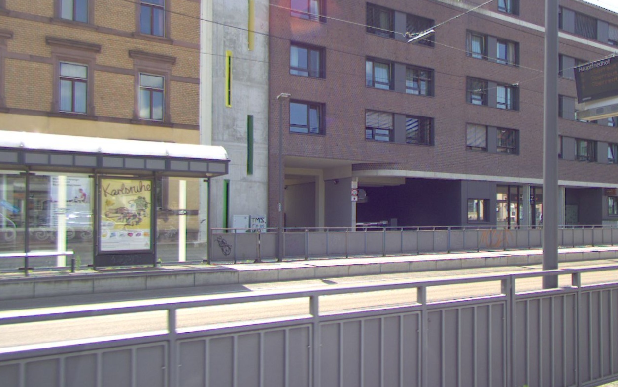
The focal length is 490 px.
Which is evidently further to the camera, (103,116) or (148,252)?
(103,116)

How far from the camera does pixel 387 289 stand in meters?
10.0

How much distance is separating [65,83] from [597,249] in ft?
74.0

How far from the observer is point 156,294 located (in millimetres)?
10049

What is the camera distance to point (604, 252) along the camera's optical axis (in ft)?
58.3

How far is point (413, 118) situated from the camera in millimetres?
28841

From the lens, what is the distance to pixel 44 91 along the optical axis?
20797 millimetres

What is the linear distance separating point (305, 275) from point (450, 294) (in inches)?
160

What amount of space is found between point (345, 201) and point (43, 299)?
21.6 metres

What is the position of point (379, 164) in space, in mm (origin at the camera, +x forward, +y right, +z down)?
(27986, 4109, -1609)

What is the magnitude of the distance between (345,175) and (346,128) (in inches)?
159

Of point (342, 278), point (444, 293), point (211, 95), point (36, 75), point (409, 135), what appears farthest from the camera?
point (409, 135)

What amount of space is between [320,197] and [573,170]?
19.4m

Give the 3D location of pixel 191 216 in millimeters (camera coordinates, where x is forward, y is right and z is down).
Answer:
(23124, -5400, 1029)

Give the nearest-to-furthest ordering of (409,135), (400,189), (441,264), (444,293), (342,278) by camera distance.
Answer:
(444,293)
(342,278)
(441,264)
(409,135)
(400,189)

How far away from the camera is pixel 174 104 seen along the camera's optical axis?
22943 mm

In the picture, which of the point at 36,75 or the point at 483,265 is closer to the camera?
the point at 483,265

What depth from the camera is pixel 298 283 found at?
11451 millimetres

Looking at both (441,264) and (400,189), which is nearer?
(441,264)

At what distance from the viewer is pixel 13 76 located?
20378 millimetres

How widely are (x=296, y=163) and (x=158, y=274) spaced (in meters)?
20.5

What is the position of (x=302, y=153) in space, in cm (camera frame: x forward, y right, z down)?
(2541, -28, -199)

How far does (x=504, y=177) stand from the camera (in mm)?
31780
